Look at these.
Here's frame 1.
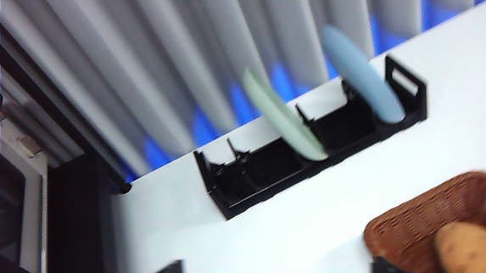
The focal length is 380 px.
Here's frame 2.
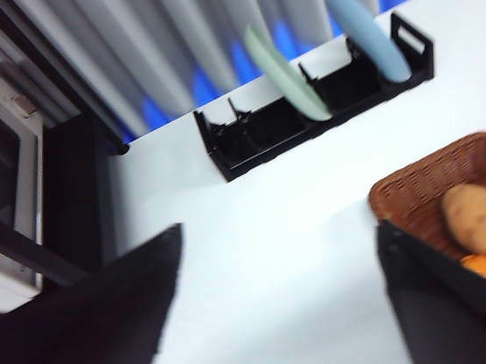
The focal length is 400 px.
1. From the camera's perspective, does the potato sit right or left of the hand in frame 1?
right
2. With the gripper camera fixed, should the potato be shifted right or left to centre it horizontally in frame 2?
left
